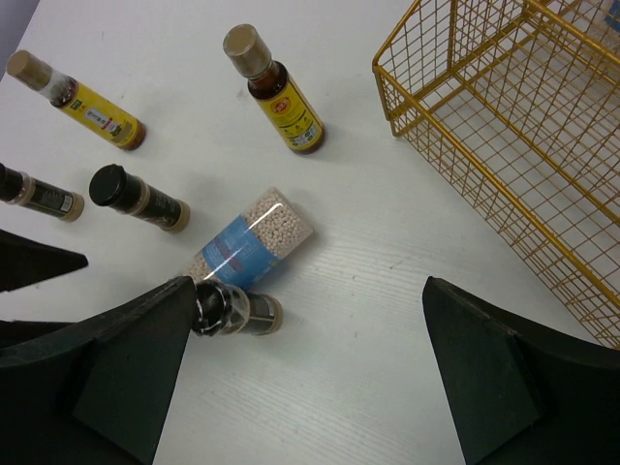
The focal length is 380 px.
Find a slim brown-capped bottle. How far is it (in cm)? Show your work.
Pixel: (272, 86)
Endpoints: (257, 101), (290, 77)
Size in pixels = √((290 − 257)² + (101 − 77)²) = 41 px
Physical size ≈ 3.3 cm
Depth = focal length × physical size / size in pixels = 380 × 3.3 / 41 = 30.6 cm
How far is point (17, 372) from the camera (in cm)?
6.1
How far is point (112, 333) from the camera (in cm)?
9.0
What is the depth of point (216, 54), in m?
0.485
